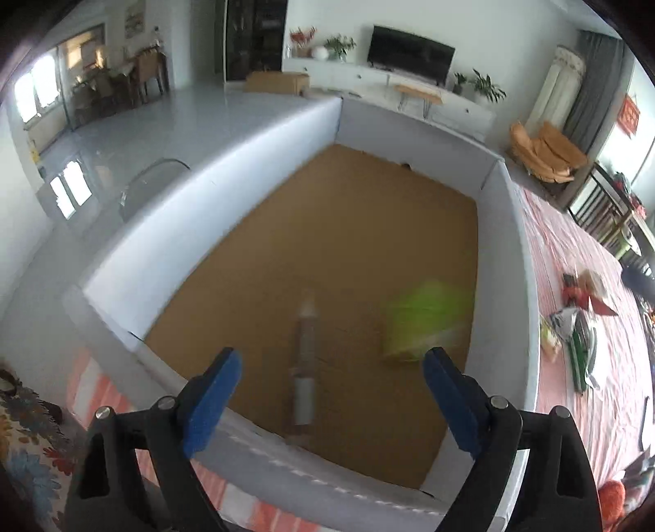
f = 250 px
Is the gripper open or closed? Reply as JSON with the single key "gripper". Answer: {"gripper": "open"}
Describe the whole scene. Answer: A gripper with blue pads is held over a large box with white walls and a brown bottom, which has a blurry green item and a long, pale item inside. The box rests on a pink and white striped cloth, with several small packets and other items beside it. Behind it is a bright living room with a shiny floor, a television on a white cabinet, potted plants and a tan chair.
The surface at x=458, y=286 to the surface at x=276, y=308, how far? Answer: Just about 8.1 in.
distance camera the surface at x=458, y=286 Answer: About 10.7 in.
Find the distance between the white-walled box near x=197, y=229 and the surface at x=317, y=319. Answer: Somewhere around 5.7 in.
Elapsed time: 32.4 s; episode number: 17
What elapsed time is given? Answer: The elapsed time given is 32.4 s.
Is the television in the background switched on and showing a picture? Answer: No, its screen is dark.
